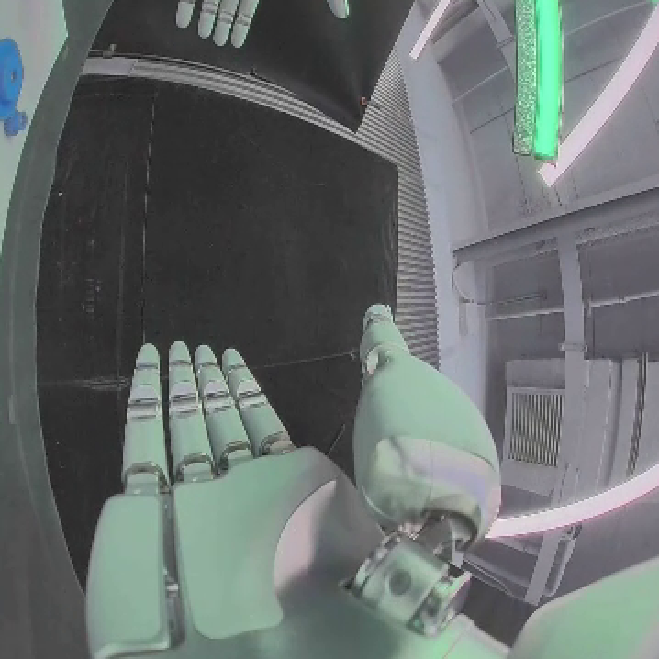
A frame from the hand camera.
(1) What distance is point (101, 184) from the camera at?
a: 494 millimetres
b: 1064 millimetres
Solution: a
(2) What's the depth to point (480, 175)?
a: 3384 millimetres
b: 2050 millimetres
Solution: b
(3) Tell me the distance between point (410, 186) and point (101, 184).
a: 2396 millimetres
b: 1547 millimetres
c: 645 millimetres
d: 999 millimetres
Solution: b
